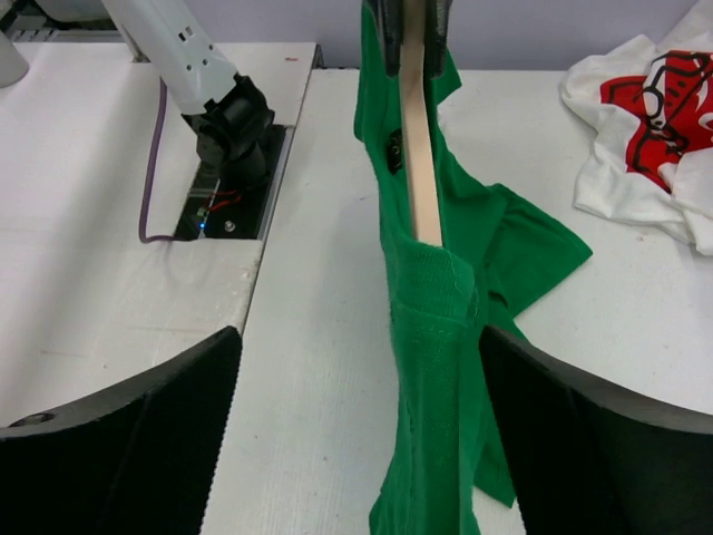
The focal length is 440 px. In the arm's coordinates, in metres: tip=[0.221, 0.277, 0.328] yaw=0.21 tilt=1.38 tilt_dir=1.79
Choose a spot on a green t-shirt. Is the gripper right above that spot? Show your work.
Green t-shirt: pixel (506, 253)
Spot straight below the gripper: (388, 449)
Error right in the image ~ 0.145 m
Error up in the image ~ 0.215 m
Image right, in the arm's axes = (cos(yaw), sin(yaw)) = (cos(0.21), sin(0.21)) = (0.978, 0.208)
Image up, in the arm's axes = (-sin(yaw), cos(yaw)) = (-0.208, 0.978)
Move = error right * image right + error up * image up = 0.145 * (0.978, 0.208) + 0.215 * (-0.208, 0.978) = (0.097, 0.240) m
Goal = tip + move = (0.221, 0.277) + (0.097, 0.240) = (0.318, 0.517) m
Distance to move = sqrt(0.097**2 + 0.240**2) = 0.259 m
Lined up (within 0.02 m)? 0.259 >= 0.02, so no
